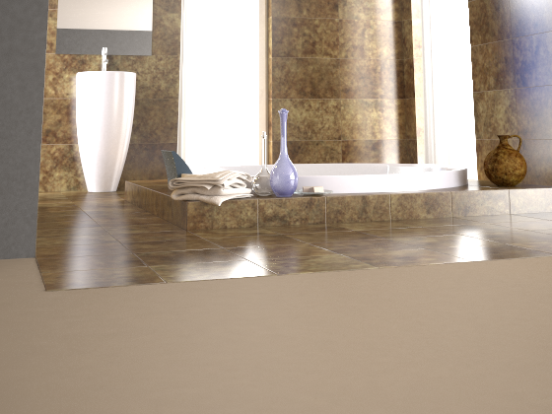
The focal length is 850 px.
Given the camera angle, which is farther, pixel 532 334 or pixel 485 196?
pixel 485 196

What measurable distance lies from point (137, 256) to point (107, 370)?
149 centimetres

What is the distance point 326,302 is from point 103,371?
75 centimetres

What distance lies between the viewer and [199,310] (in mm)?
2236

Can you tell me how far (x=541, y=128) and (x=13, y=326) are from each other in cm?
451

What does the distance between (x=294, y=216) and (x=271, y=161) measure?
11.0ft

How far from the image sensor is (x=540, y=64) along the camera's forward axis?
5776 mm

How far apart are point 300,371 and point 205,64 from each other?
572cm

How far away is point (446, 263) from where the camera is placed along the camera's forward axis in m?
2.91

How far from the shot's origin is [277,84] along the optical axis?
24.4ft

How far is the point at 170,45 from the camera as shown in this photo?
7119 mm

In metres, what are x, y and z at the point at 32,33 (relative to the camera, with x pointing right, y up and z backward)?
(-0.91, 0.63, -3.15)

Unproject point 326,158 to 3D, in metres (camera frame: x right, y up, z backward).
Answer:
(0.44, 0.41, -7.61)

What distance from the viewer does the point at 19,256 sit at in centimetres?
321

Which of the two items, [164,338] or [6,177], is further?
[6,177]

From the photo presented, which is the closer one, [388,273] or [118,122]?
[388,273]

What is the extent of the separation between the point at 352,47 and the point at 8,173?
4.90 meters

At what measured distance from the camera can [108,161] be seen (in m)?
6.67

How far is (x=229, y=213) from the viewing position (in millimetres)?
4068

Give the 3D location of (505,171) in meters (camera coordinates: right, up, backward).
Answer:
(1.21, 0.18, -4.63)

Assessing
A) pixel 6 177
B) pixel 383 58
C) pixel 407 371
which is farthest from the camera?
pixel 383 58

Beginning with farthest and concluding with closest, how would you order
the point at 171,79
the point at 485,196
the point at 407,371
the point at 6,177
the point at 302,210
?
the point at 171,79 → the point at 485,196 → the point at 302,210 → the point at 6,177 → the point at 407,371

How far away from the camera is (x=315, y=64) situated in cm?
752
